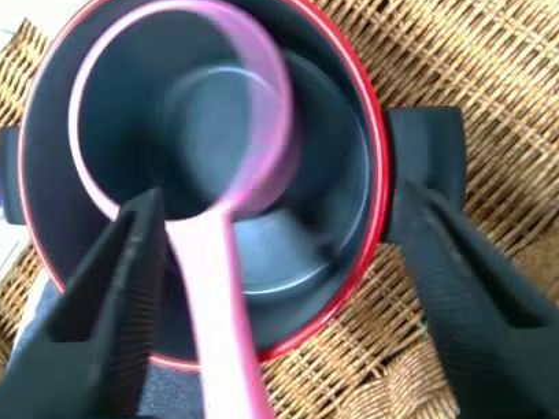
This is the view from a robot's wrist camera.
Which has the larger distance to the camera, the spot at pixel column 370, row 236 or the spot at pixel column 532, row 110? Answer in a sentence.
When the spot at pixel column 370, row 236 and the spot at pixel column 532, row 110 are compared by camera distance, the farther is the spot at pixel column 532, row 110.

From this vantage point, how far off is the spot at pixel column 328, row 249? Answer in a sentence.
The camera sees the spot at pixel column 328, row 249 at a depth of 18.0 cm.

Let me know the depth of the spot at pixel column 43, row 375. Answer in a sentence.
Seen from the camera, the spot at pixel column 43, row 375 lies at a depth of 6.9 cm.

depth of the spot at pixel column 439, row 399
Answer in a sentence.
From where the picture was taken, the spot at pixel column 439, row 399 is about 15.4 cm away.

